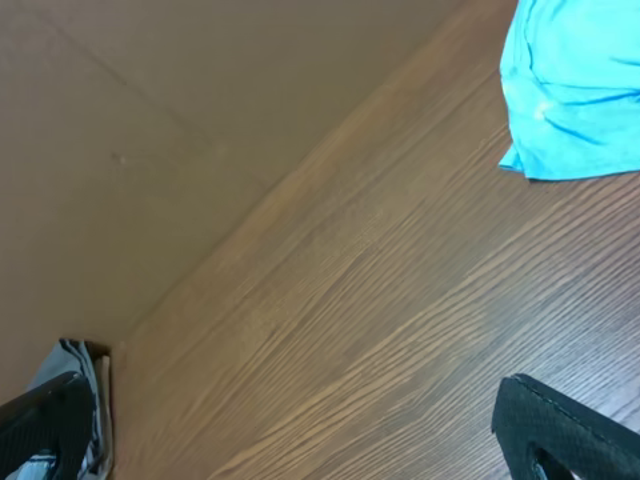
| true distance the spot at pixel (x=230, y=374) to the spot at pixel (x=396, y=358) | 0.267 m. |
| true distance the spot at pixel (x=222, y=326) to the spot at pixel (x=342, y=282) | 0.231 m. |
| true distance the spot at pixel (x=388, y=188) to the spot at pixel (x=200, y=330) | 0.381 m. |
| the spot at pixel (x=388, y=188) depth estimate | 0.592 m. |
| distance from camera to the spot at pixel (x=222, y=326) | 0.680 m. |
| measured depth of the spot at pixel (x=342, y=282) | 0.567 m. |
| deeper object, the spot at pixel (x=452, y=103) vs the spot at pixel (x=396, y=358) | The spot at pixel (x=452, y=103). |
